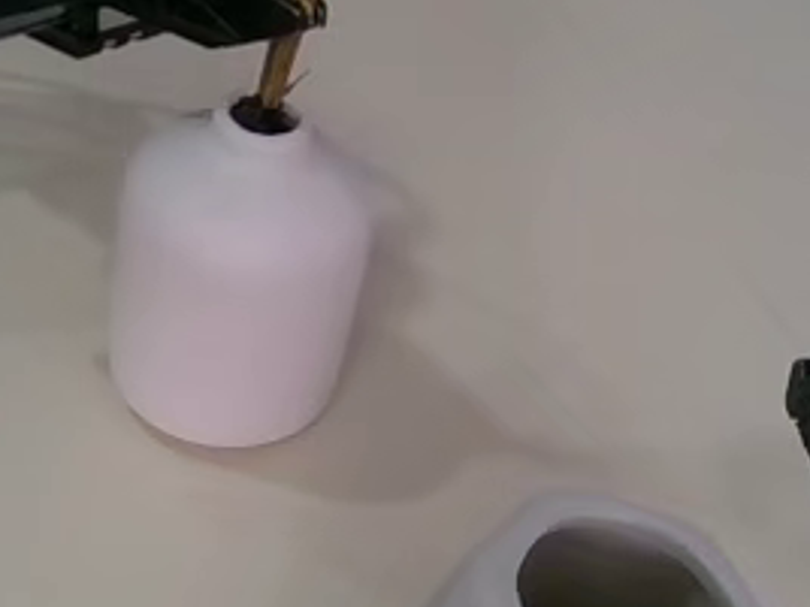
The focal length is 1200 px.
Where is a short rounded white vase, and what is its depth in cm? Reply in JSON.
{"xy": [243, 243], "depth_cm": 31.6}
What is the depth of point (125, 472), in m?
0.360
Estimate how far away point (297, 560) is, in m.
0.346
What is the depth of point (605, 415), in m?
0.407
